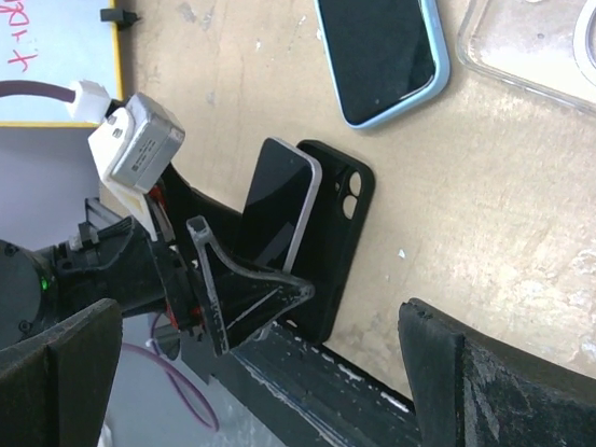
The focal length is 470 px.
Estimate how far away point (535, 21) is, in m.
0.22
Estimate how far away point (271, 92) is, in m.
0.38
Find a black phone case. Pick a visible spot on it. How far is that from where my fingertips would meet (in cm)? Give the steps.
Where the fingertips would meet: pixel (260, 307), depth: about 15.0 cm
Black phone case: pixel (328, 247), depth: about 34.7 cm
Forward = object depth - fingertip depth = 34.7 - 15.0 = 19.7 cm
Right of the fingertips: about 4.8 cm
Down from the fingertips: about -2.5 cm
Straight-line distance = sqrt(forward^2 + right^2 + down^2) = sqrt(19.7^2 + 4.8^2 + (-2.5)^2) = 20.4 cm
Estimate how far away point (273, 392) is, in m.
0.43
